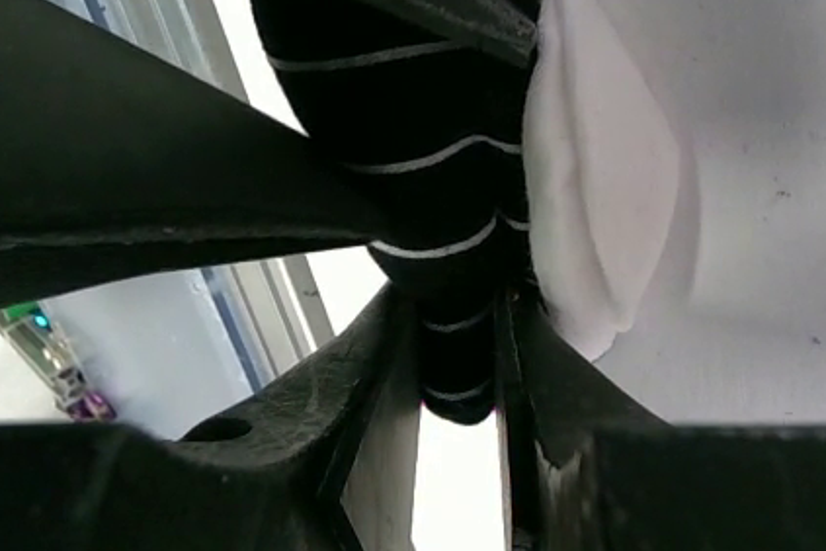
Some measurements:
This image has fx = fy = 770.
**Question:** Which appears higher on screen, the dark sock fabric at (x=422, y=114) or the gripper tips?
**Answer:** the dark sock fabric at (x=422, y=114)

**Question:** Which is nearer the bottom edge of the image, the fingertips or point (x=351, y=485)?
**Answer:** point (x=351, y=485)

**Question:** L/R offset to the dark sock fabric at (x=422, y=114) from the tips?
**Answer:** 0.4 cm to the left

